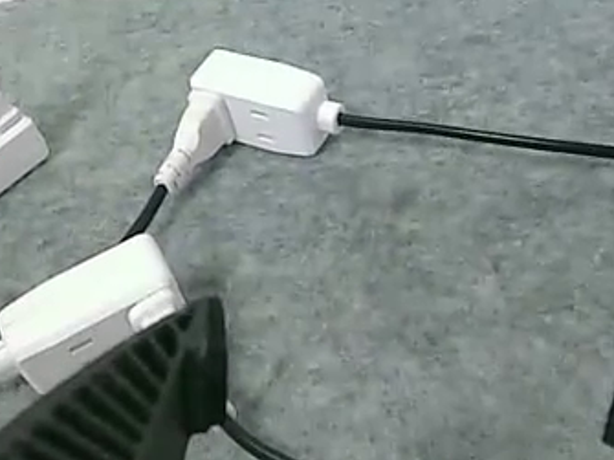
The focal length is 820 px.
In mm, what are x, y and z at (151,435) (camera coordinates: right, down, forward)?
(-19, 24, 100)

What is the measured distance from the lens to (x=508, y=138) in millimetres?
266

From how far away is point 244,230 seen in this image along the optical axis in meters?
0.267

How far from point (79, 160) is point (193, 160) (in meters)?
0.054

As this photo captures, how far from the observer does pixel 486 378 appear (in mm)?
214

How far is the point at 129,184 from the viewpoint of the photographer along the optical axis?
0.963 ft

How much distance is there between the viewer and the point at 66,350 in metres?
0.234

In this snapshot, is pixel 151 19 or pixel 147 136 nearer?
pixel 147 136

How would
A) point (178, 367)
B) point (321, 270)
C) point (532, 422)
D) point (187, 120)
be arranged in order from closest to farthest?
point (178, 367)
point (532, 422)
point (321, 270)
point (187, 120)

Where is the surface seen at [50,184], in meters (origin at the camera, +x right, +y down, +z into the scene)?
(-0.096, -0.017, 0.305)

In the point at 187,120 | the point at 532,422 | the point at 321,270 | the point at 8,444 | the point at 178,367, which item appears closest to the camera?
the point at 8,444

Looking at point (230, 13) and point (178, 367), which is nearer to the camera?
point (178, 367)

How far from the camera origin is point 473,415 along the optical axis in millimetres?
208

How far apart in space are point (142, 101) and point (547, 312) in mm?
183

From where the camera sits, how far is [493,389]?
0.212 meters

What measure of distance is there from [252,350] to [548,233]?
9.1cm

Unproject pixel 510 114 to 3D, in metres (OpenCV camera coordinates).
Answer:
(0.069, -0.039, 0.278)

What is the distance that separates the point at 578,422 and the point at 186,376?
0.395ft

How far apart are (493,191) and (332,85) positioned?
85mm

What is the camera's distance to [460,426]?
0.207 metres

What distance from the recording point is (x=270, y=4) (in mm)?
362

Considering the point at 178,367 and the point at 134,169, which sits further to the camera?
the point at 134,169

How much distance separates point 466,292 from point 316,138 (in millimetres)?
82
